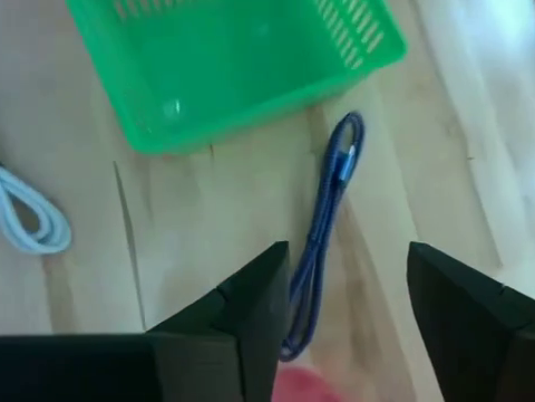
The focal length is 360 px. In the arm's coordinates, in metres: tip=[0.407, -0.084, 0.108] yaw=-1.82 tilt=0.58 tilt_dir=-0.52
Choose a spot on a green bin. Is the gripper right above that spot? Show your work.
Green bin: at (210, 65)
Going straight down, the gripper lands at: (306, 265)
Error right in the picture ≈ -0.064 m
Error up in the picture ≈ 0.125 m
Picture right, in the arm's axes = (cos(yaw), sin(yaw)) = (cos(-1.82), sin(-1.82)) = (-0.247, -0.969)
Picture up, in the arm's axes = (-sin(yaw), cos(yaw)) = (0.969, -0.247)
Move = error right · picture right + error up · picture up = -0.064 · (-0.247, -0.969) + 0.125 · (0.969, -0.247) = (0.137, 0.031) m
Goal = tip + move = (0.407, -0.084) + (0.137, 0.031) = (0.544, -0.053) m
Distance to move = √(0.137² + 0.031²) = 0.140 m
Lined up (within 0.02 m)? 0.140 ≥ 0.02, so no
